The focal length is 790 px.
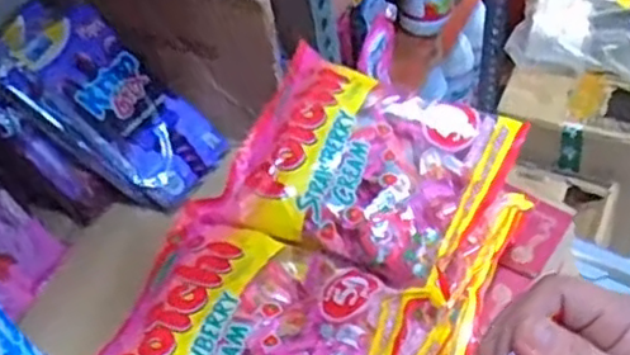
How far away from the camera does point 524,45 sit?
140.1 cm

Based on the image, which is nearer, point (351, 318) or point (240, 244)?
point (351, 318)

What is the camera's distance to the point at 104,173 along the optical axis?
622 millimetres

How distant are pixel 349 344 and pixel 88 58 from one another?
0.297 meters

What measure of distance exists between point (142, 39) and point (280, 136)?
5.41 inches

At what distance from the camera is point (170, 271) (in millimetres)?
533

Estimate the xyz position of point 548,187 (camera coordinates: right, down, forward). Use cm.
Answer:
(40.1, 1.3, 132.3)

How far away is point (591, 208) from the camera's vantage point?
130.7 cm

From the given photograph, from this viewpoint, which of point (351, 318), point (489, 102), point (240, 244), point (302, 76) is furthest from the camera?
point (489, 102)

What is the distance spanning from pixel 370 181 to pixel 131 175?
18.4 centimetres

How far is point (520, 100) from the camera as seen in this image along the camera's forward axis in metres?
1.326

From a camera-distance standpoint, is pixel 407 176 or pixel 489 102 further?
pixel 489 102

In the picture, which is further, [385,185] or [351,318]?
[385,185]

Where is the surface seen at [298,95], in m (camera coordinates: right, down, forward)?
(-0.009, -0.058, 0.599)

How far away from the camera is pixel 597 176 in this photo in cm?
130.9

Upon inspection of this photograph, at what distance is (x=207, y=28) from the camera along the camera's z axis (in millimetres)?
599

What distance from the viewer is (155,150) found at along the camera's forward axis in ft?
2.051

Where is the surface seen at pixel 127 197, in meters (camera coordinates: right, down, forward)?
(-0.136, 0.017, 0.632)

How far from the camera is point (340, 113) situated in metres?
0.568

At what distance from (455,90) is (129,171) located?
87.4 centimetres

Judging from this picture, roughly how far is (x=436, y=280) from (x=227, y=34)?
0.231m

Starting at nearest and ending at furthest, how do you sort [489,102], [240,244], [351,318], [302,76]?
[351,318] < [240,244] < [302,76] < [489,102]

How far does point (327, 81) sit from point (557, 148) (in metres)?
0.845
